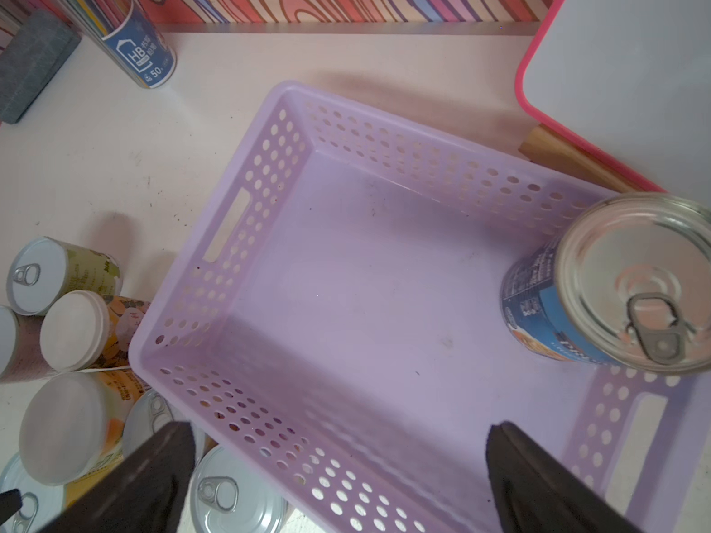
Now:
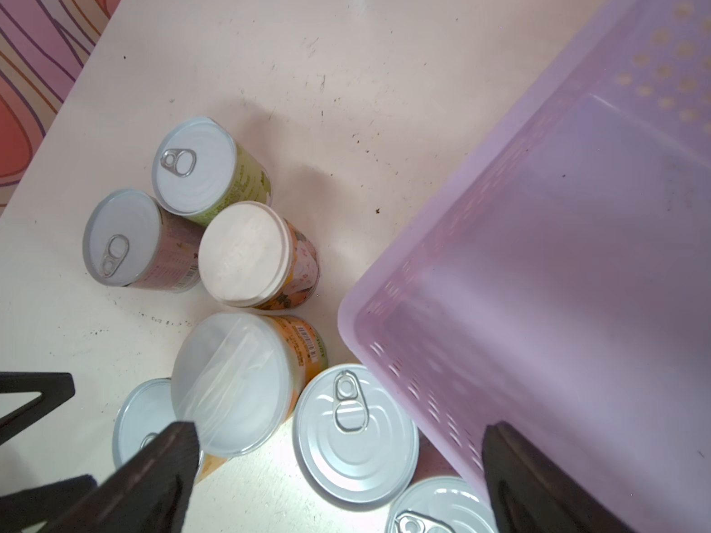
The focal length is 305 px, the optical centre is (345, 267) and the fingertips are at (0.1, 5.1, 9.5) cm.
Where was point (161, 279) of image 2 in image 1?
[31, 369]
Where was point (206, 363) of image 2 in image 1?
[44, 419]
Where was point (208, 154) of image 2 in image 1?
[48, 263]
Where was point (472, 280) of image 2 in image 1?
[265, 298]
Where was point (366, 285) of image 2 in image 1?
[144, 328]
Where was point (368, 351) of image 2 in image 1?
[155, 375]
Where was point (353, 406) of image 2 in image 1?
[164, 417]
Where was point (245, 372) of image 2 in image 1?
[71, 416]
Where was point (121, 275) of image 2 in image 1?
out of view
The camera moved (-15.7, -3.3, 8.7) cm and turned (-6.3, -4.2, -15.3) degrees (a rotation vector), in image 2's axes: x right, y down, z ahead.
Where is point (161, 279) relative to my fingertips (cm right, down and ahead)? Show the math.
Match in image 1: (31, 369)
Lens distortion: small
Without the rotation = (31, 369) rotated by (6.3, 4.2, 15.3) degrees = (68, 252)
Parallax in x = 68 − 161 = -93 px
Pixels from centre = 68 − 345 = -277 px
Depth = (focal length × move right − pixels from centre × move ahead) / parallax = (305 × (-15.7) − (-277) × 8.7) / (-93) = (-4788.5 − (-2409.9)) / (-93) = -2378.6 / (-93) = 25.6 cm
Right of the camera = (x − centre x) × depth / focal length = (161 − 345) × 25.6 / 305 = -15.4 cm
Down from the camera = (y − centre y) × depth / focal length = (279 − 267) × 25.6 / 305 = 1.0 cm
From the fingertips = (right, down, depth) − fingertips = (-15.4, 1.0, 25.6) − (0.1, 5.1, 9.5) = (-15.5, -4.1, 16.1) cm
Between the fingers? no
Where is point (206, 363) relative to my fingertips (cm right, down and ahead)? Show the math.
Match in image 1: (44, 419)
Lens distortion: small
Without the rotation = (44, 419) rotated by (6.3, 4.2, 15.3) degrees = (72, 299)
Parallax in x = 72 − 206 = -134 px
Pixels from centre = 72 − 345 = -273 px
Depth = (focal length × move right − pixels from centre × move ahead) / parallax = (305 × (-15.7) − (-273) × 8.7) / (-134) = (-4788.5 − (-2375.1)) / (-134) = -2413.4 / (-134) = 18.0 cm
Right of the camera ≈ -8.2 cm
Down from the camera ≈ 5.3 cm
From the fingertips = (right, down, depth) − fingertips = (-8.2, 5.3, 18.0) − (0.1, 5.1, 9.5) = (-8.3, 0.2, 8.5) cm
Between the fingers? no
